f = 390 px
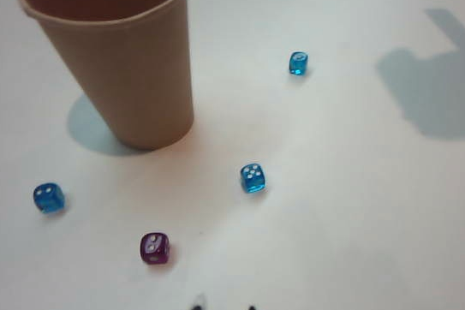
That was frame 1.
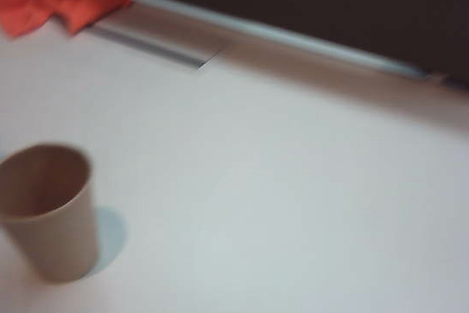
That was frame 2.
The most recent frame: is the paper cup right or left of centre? left
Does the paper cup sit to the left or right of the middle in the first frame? left
